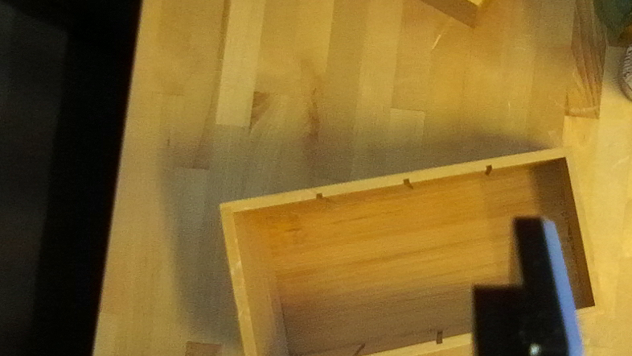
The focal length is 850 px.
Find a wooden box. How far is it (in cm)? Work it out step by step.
Location: (362, 257)
Opposite edges: (235, 296), (581, 237)
Span in pixels = sqrt((581 - 235)**2 + (296 - 237)**2) = 351 px
Actual span ~ 26.2 cm
Depth = focal length * actual span / span in pixels = 850 * 26.2 / 351 = 63.4 cm
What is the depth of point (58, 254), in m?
0.872
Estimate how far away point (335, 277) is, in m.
0.669
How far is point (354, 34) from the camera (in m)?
0.692
